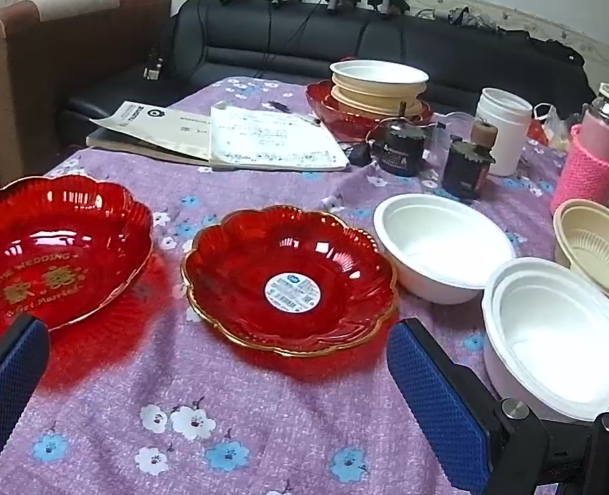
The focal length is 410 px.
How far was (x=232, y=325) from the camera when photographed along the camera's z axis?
0.274m

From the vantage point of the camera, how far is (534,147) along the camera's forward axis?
64.5 cm

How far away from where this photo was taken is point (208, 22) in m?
1.446

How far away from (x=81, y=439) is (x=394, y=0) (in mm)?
1660

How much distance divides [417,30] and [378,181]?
1.189 metres

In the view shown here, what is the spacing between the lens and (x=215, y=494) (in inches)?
7.39

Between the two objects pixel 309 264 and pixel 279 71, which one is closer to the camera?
pixel 309 264

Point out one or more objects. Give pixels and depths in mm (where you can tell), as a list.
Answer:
- white foam bowl (445, 248): 376 mm
- cream slotted plastic bowl (604, 252)
- purple flowered tablecloth (223, 494): 188 mm
- round white sticker (289, 285): 327 mm

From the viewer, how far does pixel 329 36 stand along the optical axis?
1372 millimetres

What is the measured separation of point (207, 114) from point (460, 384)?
1.885 feet

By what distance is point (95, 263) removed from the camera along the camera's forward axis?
308 mm

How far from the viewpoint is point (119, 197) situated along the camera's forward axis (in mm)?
318

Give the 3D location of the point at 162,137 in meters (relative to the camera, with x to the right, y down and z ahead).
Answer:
(-0.177, -0.139, 0.482)

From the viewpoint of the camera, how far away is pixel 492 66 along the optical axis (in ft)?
4.315

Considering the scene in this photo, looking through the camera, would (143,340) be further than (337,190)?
No

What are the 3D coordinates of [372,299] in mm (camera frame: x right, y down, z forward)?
(52, 39, 302)

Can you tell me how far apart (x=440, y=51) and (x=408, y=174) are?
3.645ft

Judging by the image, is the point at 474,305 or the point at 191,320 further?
the point at 474,305
